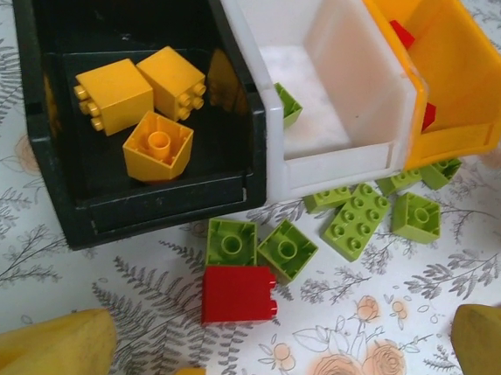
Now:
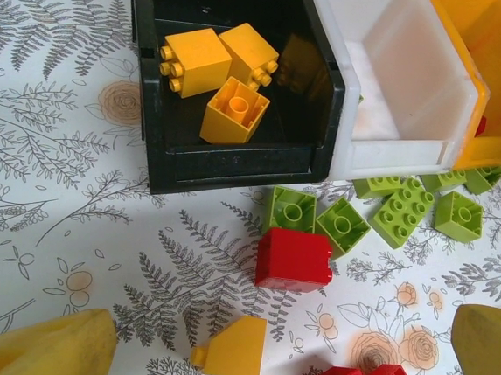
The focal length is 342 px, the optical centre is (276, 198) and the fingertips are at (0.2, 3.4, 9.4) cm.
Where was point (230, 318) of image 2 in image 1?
[176, 366]
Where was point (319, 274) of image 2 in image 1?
[262, 308]
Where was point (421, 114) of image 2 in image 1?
[366, 115]
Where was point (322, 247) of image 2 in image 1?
[263, 279]
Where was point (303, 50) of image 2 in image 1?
[225, 70]
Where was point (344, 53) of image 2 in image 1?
[263, 72]
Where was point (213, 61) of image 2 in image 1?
[132, 95]
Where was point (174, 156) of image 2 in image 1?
[88, 210]
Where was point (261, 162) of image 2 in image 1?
[189, 198]
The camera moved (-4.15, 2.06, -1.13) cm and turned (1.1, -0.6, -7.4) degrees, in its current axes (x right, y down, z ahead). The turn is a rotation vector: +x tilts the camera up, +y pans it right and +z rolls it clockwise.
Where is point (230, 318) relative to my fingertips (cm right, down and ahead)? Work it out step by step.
Same point in image 1: (176, 366)
Lens distortion: small
Without the rotation = (176, 366) rotated by (-1.1, 0.6, 7.4) degrees = (158, 359)
Shift in x = 158 − 230 = -72 px
Pixels from centre = 158 − 276 = -118 px
Depth = (focal length × move right − pixels from centre × move ahead) / shift = (342 × (-4.15) − (-118) × (-1.13)) / (-72) = (-1419.3 − 133.34) / (-72) = -1552.64 / (-72) = 21.6 cm
Right of the camera = (x − centre x) × depth / focal length = (230 − 276) × 21.6 / 342 = -2.9 cm
Down from the camera = (y − centre y) × depth / focal length = (318 − 198) × 21.6 / 342 = 7.6 cm
Offset = (right, down, depth) − fingertips = (-2.9, 7.6, 21.6) − (0.2, 3.4, 9.4) = (-3.1, 4.2, 12.2) cm
Between the fingers? no
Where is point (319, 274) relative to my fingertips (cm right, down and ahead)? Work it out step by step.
Same point in image 1: (262, 308)
Lens distortion: small
Without the rotation = (262, 308) rotated by (-1.1, 0.6, 7.4) degrees = (251, 313)
Shift in x = 251 − 319 = -68 px
Pixels from centre = 251 − 276 = -25 px
Depth = (focal length × move right − pixels from centre × move ahead) / shift = (342 × (-4.15) − (-25) × (-1.13)) / (-68) = (-1419.3 − 28.25) / (-68) = -1447.55 / (-68) = 21.3 cm
Right of the camera = (x − centre x) × depth / focal length = (319 − 276) × 21.3 / 342 = 2.7 cm
Down from the camera = (y − centre y) × depth / focal length = (274 − 198) × 21.3 / 342 = 4.7 cm
Offset = (right, down, depth) − fingertips = (2.7, 4.7, 21.3) − (0.2, 3.4, 9.4) = (2.5, 1.3, 11.9) cm
Between the fingers? no
